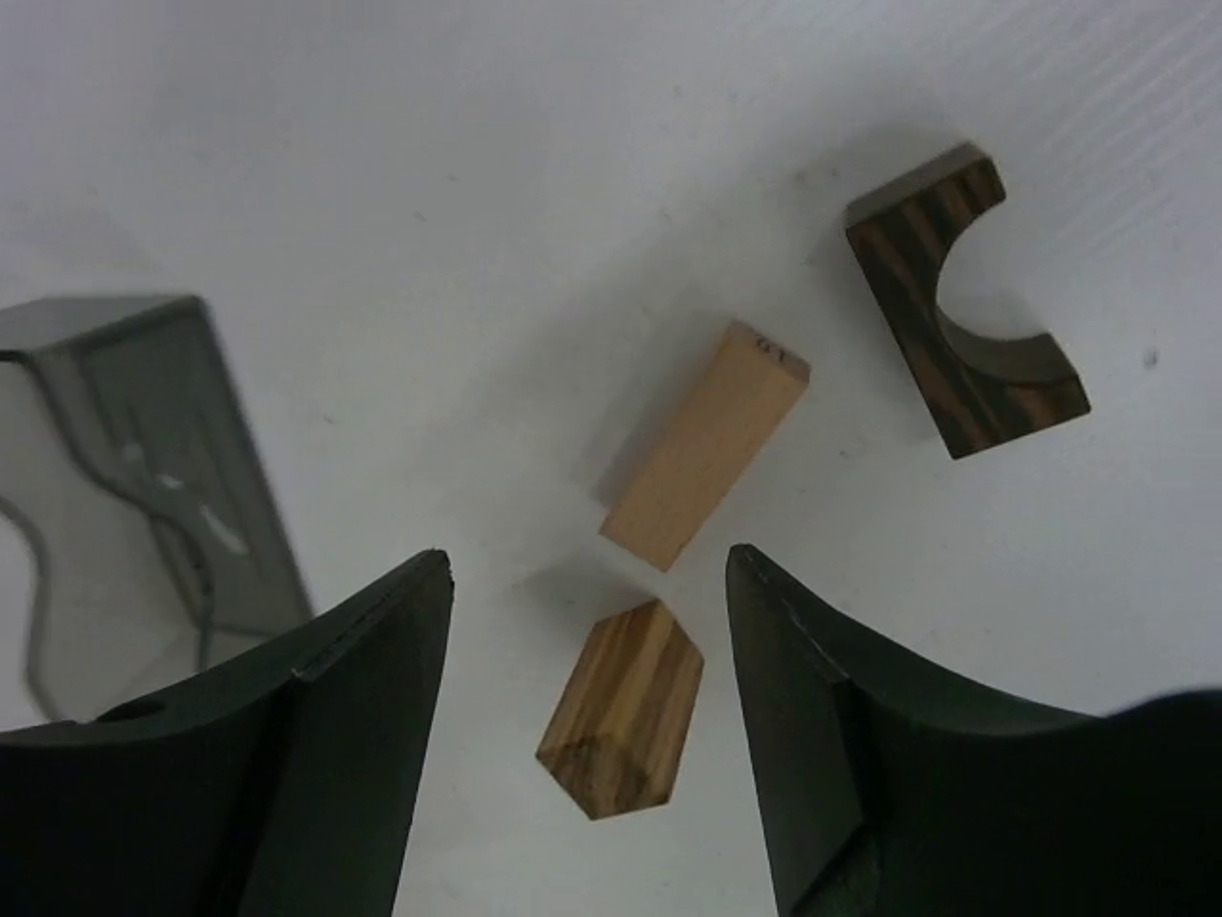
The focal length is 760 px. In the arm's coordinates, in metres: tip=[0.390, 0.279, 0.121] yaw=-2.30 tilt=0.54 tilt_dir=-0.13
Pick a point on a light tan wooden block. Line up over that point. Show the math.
Light tan wooden block: pixel (753, 381)
Spot straight below the gripper: (673, 435)
Gap right in the picture ≈ 0.020 m
Gap up in the picture ≈ 0.018 m
Picture right, in the arm's axes = (cos(yaw), sin(yaw)) = (cos(-2.30), sin(-2.30)) = (-0.666, -0.746)
Picture up, in the arm's axes = (-sin(yaw), cos(yaw)) = (0.746, -0.666)
Move = gap right * picture right + gap up * picture up = 0.020 * (-0.666, -0.746) + 0.018 * (0.746, -0.666) = (0.000, -0.027) m
Goal = tip + move = (0.390, 0.279) + (0.000, -0.027) = (0.390, 0.252) m
Distance to move = sqrt(0.000^2 + (-0.027)^2) = 0.027 m
Lined up before the move (within 0.02 m)? 0.027 >= 0.02, so no
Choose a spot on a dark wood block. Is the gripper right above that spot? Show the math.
Dark wood block: pixel (990, 392)
Spot straight below the gripper: (673, 435)
Gap right in the picture ≈ 0.074 m
Gap up in the picture ≈ 0.024 m
Picture right, in the arm's axes = (cos(yaw), sin(yaw)) = (cos(-2.30), sin(-2.30)) = (-0.666, -0.746)
Picture up, in the arm's axes = (-sin(yaw), cos(yaw)) = (0.746, -0.666)
Move = gap right * picture right + gap up * picture up = 0.074 * (-0.666, -0.746) + 0.024 * (0.746, -0.666) = (-0.031, -0.071) m
Goal = tip + move = (0.390, 0.279) + (-0.031, -0.071) = (0.359, 0.208) m
Distance to move = sqrt((-0.031)^2 + (-0.071)^2) = 0.077 m
Lined up (within 0.02 m)? 0.077 >= 0.02, so no
